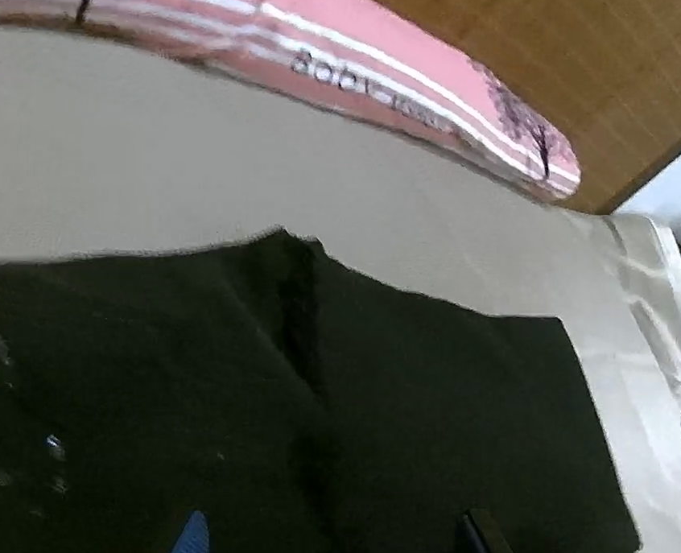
Quick one: depth of the pink striped blanket located at (246, 18)?
Answer:
38.0 cm
Does the camera see the spot at pixel (393, 295) at a greater distance than the beige mattress located at (3, 163)? Return a boolean.
Answer:
true
Next, the distance between the spot at pixel (66, 233) and the pink striped blanket located at (246, 18).
Answer:
25.8 cm
is the spot at pixel (641, 64) nearer to camera compared to the spot at pixel (329, 389)
Return a boolean.
Answer:
false
